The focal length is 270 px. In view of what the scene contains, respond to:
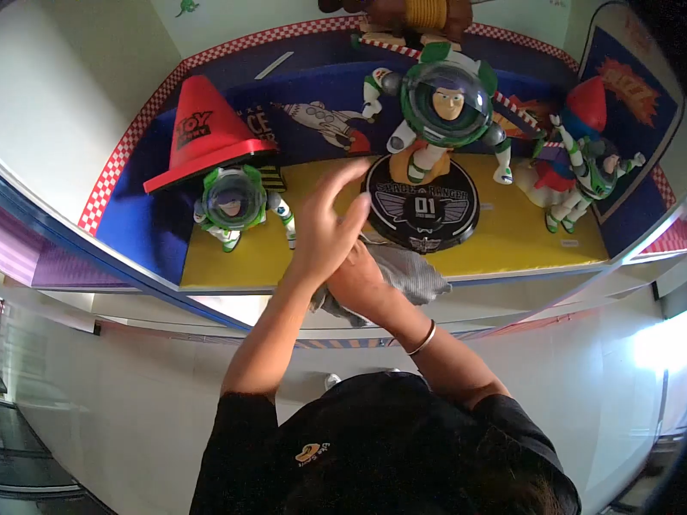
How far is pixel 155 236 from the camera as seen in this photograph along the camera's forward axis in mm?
374

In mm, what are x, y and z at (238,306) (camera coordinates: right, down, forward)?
(-266, 127, 633)

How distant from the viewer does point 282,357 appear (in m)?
0.315

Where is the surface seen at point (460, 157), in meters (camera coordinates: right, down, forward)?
(0.220, -0.183, 0.436)

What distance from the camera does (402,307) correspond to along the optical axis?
337 millimetres

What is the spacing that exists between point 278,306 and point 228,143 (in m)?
0.190

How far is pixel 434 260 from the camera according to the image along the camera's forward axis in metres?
0.385

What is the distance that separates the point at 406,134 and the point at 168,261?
0.435 m

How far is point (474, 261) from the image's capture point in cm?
37.9

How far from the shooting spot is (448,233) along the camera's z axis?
0.388 m

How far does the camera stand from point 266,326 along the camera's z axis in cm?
30.1

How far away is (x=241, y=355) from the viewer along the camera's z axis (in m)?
0.314

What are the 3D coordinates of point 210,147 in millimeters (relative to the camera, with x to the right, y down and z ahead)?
(-141, -121, 244)

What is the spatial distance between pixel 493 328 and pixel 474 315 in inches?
10.80

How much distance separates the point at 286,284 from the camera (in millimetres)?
285

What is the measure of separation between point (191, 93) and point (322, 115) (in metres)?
0.213
